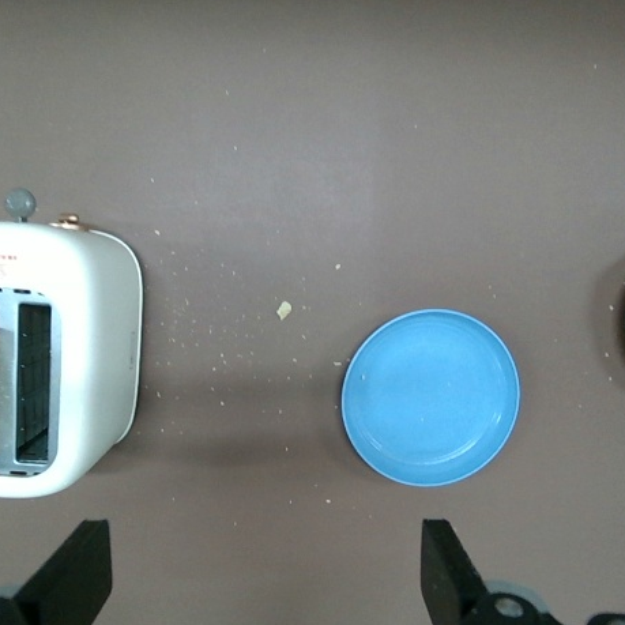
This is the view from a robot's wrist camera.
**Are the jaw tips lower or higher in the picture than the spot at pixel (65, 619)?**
higher

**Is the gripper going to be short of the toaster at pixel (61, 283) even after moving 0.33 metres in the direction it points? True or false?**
false

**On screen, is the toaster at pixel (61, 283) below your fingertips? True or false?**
false

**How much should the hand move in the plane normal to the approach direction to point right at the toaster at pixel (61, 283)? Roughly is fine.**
left by 0.17 metres, then up by 0.08 metres

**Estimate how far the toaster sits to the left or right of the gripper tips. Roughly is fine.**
left by 0.17 metres

